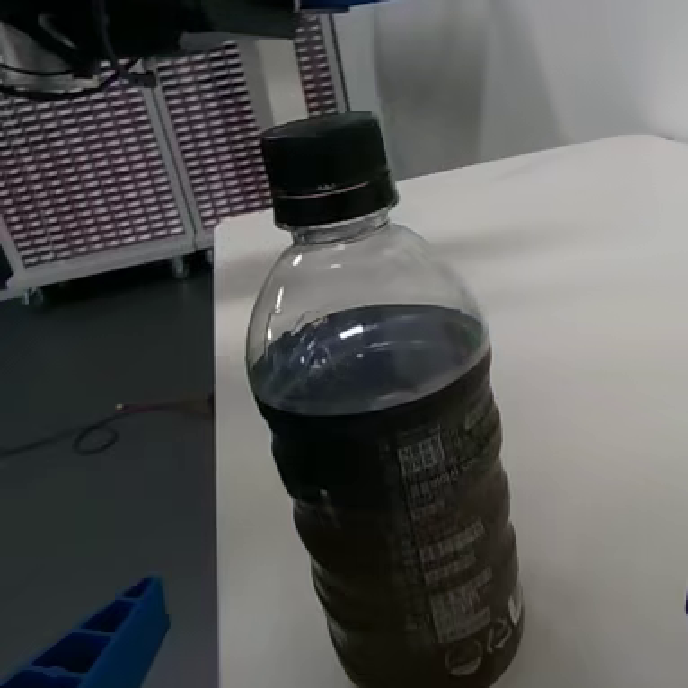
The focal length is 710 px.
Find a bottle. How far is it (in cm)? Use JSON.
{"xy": [390, 458], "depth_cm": 18.3}
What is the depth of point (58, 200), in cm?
302.4
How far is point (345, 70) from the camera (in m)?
3.090
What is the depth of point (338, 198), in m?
0.169
